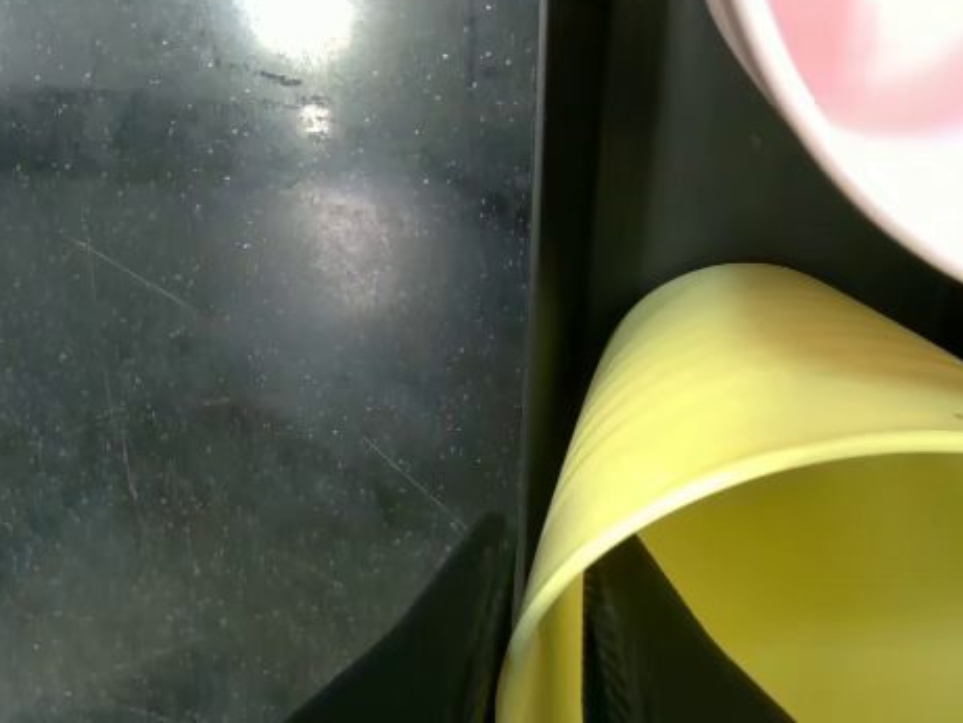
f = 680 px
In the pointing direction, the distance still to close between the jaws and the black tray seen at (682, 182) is 2.3 inches.
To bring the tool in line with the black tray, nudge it right.
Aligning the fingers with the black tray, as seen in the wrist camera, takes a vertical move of 1.8 inches up.
